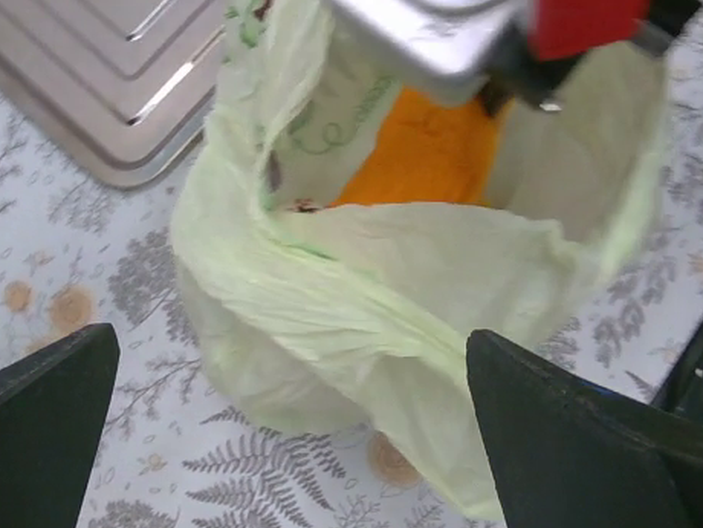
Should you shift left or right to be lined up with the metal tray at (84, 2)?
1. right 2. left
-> 2.
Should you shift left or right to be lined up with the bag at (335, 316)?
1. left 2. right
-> 2.
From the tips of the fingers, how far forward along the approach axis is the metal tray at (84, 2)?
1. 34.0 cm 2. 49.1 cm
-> 1.
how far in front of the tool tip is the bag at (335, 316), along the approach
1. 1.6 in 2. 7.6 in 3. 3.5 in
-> 1.
